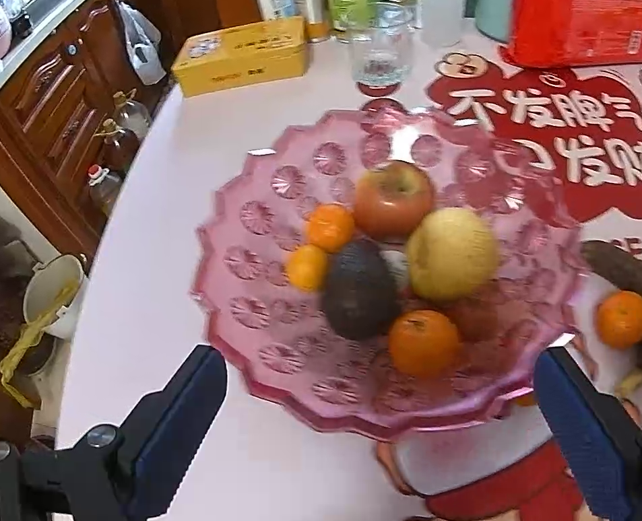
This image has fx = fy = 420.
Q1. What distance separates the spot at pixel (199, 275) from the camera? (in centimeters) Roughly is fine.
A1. about 28 cm

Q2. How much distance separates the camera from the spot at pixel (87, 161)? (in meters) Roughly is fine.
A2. about 1.28 m

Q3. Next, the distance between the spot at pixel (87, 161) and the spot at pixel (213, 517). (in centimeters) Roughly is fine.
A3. about 138 cm

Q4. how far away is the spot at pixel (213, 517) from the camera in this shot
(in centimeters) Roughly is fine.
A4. about 25 cm

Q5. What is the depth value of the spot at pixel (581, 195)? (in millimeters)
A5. about 349 mm

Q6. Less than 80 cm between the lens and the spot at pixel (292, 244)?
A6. yes

